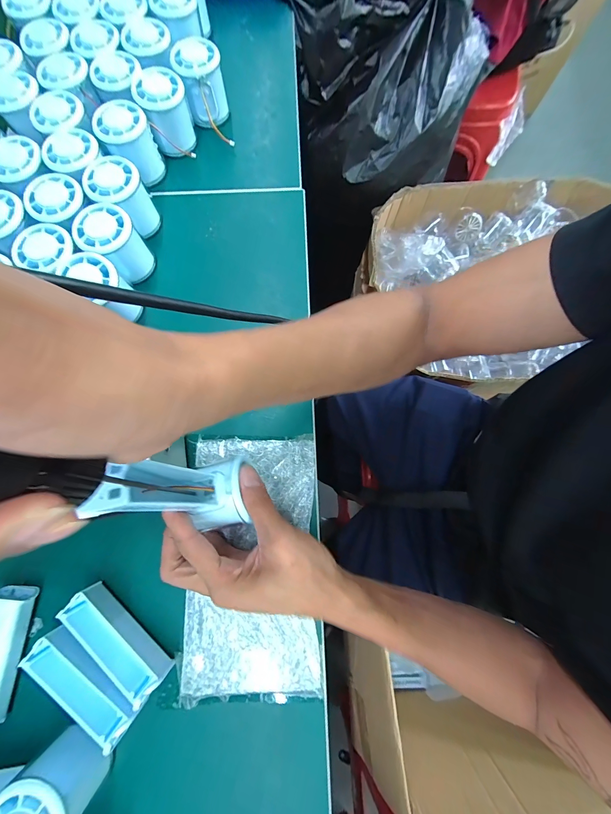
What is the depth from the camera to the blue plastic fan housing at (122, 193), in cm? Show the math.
Opposite edges: (84, 171), (160, 226)
True size across the view ≈ 10.6 cm
Size in pixels = √((160 - 84)² + (226 - 171)²) = 94 px
Focal length ≈ 290 px
Distance = focal length · true size / size in pixels = 290 · 10.6 / 94 = 32.7 cm
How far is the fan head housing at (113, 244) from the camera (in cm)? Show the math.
Opposite edges: (78, 213), (155, 266)
True size across the view ≈ 10.2 cm
Size in pixels = √((155 - 78)² + (266 - 213)²) = 93 px
Distance = focal length · true size / size in pixels = 290 · 10.2 / 93 = 31.8 cm
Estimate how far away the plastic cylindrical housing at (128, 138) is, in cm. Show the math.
Opposite edges: (103, 103), (162, 179)
True size across the view ≈ 11.3 cm
Size in pixels = √((162 - 103)² + (179 - 103)²) = 96 px
Distance = focal length · true size / size in pixels = 290 · 11.3 / 96 = 34.1 cm
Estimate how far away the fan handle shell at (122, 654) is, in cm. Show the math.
Opposite edges: (72, 597), (156, 688)
True size across the view ≈ 10.6 cm
Size in pixels = √((156 - 72)² + (688 - 597)²) = 124 px
Distance = focal length · true size / size in pixels = 290 · 10.6 / 124 = 24.8 cm
